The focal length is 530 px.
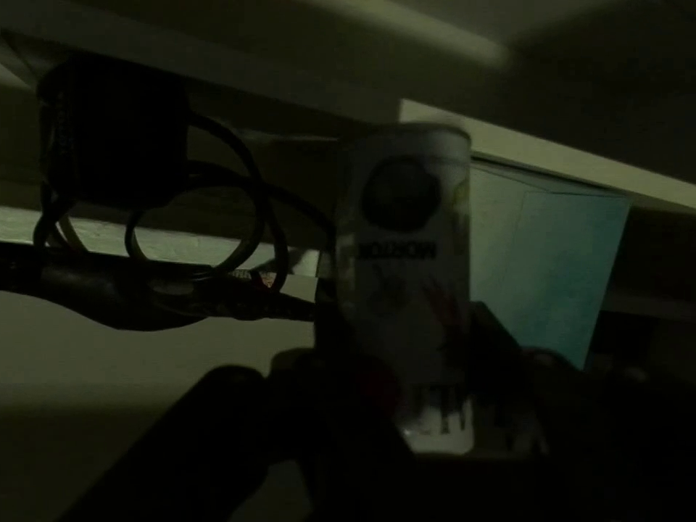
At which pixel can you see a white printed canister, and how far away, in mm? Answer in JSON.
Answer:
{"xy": [404, 254], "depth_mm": 145}

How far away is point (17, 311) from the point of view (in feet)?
1.728

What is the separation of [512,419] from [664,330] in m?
0.727

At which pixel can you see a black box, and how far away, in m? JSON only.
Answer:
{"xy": [114, 130], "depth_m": 0.172}

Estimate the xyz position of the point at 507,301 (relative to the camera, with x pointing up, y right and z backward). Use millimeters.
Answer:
(-21, 82, -285)

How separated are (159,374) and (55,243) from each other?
373 millimetres

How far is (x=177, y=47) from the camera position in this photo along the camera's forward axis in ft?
0.566

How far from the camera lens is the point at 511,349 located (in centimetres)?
13.8

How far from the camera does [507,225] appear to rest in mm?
274

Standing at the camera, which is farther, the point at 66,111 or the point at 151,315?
the point at 151,315

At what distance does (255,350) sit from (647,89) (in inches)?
25.39

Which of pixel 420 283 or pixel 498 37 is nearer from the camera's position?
pixel 420 283

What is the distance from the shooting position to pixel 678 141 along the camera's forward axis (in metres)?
0.741

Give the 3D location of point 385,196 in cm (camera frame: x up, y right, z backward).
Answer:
(1.7, 1.0, -14.5)

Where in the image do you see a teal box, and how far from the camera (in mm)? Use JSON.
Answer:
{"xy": [563, 261], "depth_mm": 292}

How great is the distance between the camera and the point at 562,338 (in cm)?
30.4

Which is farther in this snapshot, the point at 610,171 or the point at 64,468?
the point at 64,468

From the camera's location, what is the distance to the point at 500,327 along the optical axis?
0.151m

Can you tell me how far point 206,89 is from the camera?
19.4 cm

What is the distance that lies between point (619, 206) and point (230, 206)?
0.759ft
